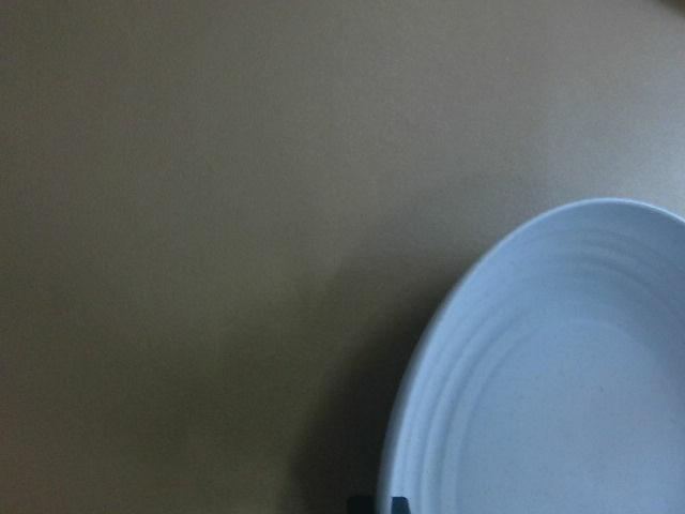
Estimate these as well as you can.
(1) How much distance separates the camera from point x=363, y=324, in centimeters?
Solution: 18.3 centimeters
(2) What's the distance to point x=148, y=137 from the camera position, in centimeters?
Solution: 16.7 centimeters
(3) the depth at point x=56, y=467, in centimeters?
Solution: 14.2 centimeters
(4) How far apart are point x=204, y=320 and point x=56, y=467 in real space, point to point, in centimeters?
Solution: 5.8 centimeters
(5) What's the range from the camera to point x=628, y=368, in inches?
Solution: 8.6 inches
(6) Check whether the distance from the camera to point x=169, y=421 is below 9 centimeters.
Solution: No
